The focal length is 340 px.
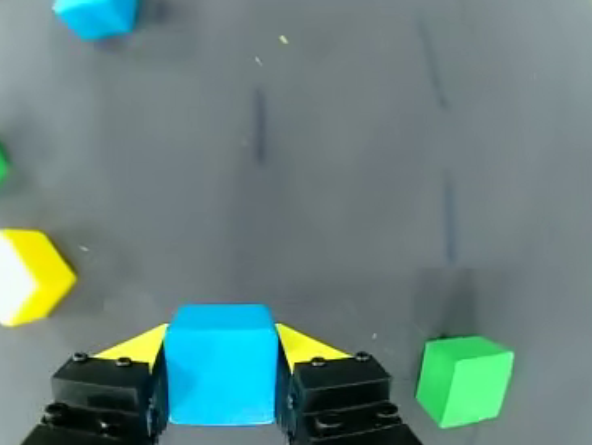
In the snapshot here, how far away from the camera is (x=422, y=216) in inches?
5.55

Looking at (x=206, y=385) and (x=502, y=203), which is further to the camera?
(x=502, y=203)

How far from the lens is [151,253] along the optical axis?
0.134 meters

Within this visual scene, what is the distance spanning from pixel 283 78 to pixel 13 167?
5.66 inches

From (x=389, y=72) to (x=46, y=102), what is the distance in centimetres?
17.0

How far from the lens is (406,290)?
140mm

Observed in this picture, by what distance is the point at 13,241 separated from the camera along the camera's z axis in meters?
0.103

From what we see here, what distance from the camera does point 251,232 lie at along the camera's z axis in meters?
0.137

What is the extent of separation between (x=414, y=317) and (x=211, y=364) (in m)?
0.095

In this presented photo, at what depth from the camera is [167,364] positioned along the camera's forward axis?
0.079m

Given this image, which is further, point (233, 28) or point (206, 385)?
point (233, 28)

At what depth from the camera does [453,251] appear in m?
0.141

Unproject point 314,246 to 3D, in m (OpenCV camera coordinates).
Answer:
(0.008, 0.010, 0.138)

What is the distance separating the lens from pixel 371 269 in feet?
0.456

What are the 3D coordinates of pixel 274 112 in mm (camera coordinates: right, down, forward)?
(-8, -46, 138)

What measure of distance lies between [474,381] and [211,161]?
0.460 feet

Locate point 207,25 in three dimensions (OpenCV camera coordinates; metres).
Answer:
(-0.038, -0.093, 0.138)

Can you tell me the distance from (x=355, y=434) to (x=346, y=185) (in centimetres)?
9.8

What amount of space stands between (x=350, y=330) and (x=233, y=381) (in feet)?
0.226

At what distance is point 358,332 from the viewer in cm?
13.8
